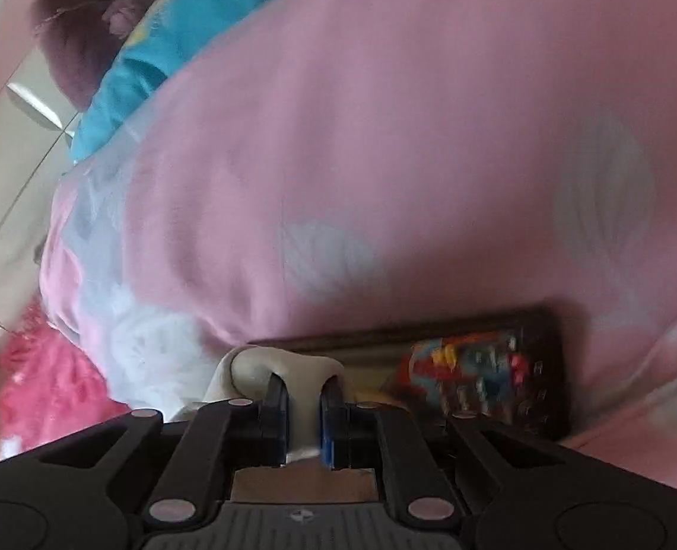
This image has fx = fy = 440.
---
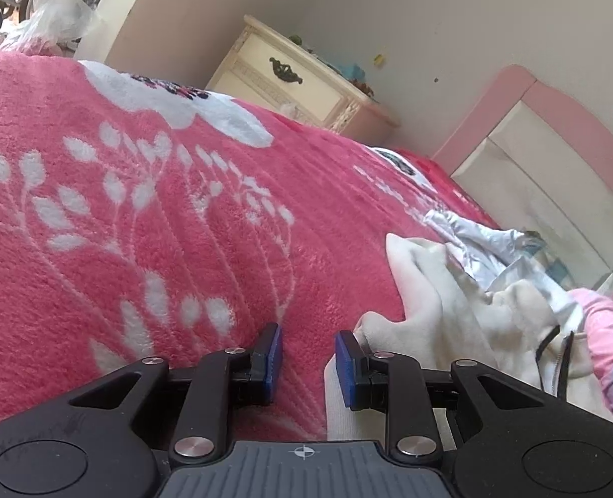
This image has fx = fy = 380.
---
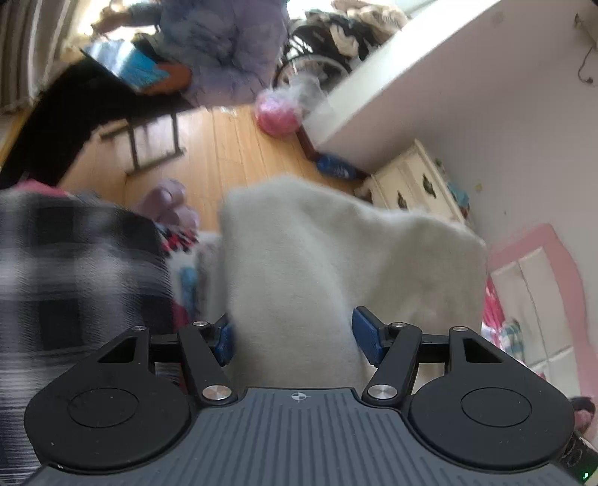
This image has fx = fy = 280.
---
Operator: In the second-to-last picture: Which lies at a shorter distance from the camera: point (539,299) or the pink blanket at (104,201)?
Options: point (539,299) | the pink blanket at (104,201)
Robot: the pink blanket at (104,201)
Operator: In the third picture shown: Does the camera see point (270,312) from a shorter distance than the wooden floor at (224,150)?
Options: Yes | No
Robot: Yes
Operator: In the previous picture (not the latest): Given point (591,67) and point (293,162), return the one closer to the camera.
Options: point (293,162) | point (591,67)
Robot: point (293,162)
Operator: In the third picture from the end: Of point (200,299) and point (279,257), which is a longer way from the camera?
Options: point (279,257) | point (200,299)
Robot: point (200,299)
